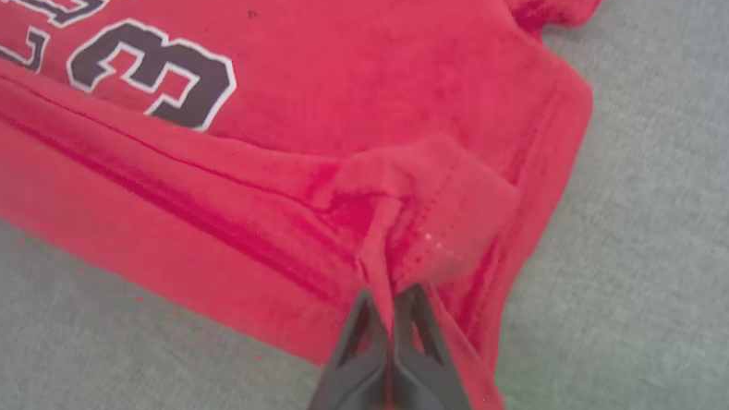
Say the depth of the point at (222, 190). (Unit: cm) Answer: 14.7
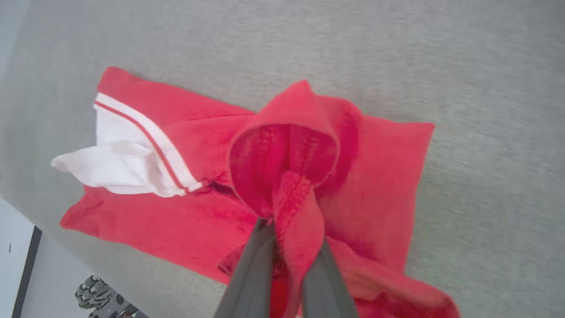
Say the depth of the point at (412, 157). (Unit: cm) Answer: 13.6
